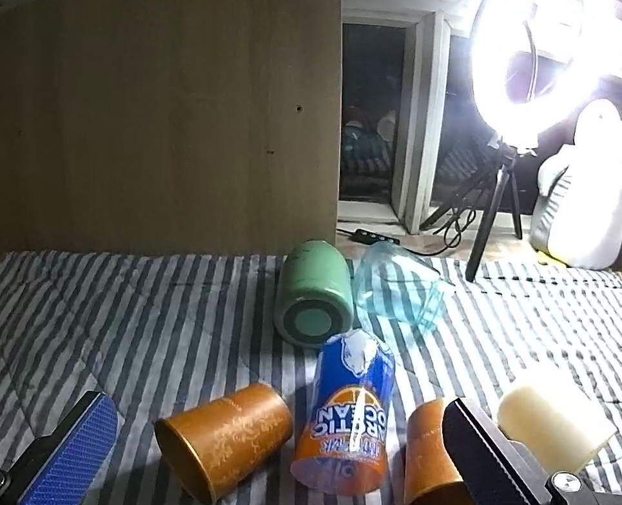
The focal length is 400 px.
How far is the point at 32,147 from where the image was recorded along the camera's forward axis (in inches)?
18.44

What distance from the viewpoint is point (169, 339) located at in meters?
0.390

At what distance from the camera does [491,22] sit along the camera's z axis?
31.0cm

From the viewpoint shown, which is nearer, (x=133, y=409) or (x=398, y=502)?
(x=398, y=502)

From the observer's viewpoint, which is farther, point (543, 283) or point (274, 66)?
point (543, 283)

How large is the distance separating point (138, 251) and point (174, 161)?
0.140 m

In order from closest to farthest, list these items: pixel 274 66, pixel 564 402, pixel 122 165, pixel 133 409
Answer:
pixel 564 402 < pixel 133 409 < pixel 274 66 < pixel 122 165

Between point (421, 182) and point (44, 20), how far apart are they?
0.620 meters

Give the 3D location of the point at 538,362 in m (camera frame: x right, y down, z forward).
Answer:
(0.255, 0.116, 0.376)

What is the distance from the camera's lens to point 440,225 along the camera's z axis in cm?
63.3

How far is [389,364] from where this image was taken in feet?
1.015

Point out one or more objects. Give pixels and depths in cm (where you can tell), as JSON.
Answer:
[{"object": "orange cup", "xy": [223, 438], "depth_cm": 23.4}, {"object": "cream cup", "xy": [552, 422], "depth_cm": 24.8}, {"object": "green cup", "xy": [314, 300], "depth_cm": 36.8}, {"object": "clear blue cup", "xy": [398, 294]}]

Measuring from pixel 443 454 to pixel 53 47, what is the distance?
0.650m

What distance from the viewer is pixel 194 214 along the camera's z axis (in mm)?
505

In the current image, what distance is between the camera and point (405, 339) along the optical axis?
1.341 feet

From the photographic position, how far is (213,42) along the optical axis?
0.431 metres

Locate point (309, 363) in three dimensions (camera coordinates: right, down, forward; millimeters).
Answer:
(0, 107, 372)

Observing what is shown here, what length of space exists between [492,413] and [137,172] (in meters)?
0.503
